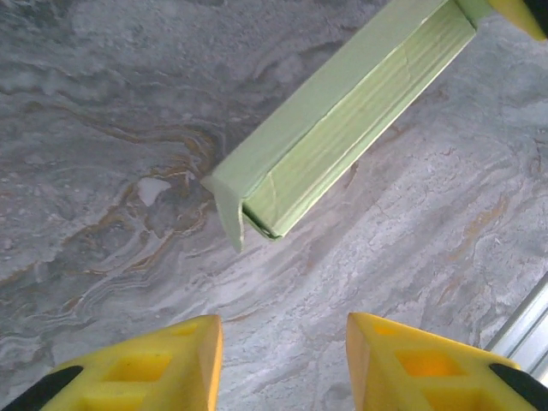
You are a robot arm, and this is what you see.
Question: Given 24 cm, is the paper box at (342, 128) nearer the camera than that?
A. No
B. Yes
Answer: B

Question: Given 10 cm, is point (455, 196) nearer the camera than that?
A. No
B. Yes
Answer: A

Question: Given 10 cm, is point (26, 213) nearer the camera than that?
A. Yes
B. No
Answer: B

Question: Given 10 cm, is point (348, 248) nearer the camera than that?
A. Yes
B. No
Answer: B

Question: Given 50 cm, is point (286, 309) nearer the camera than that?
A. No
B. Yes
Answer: B

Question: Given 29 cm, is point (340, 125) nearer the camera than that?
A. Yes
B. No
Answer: A

